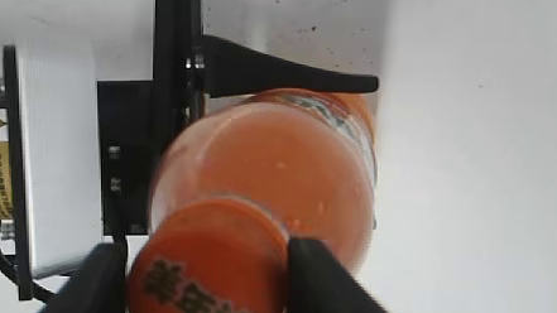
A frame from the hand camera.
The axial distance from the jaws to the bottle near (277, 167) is 2.2 centimetres.
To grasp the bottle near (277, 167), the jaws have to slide right.
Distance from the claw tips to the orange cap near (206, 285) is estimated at 1.6 centimetres.
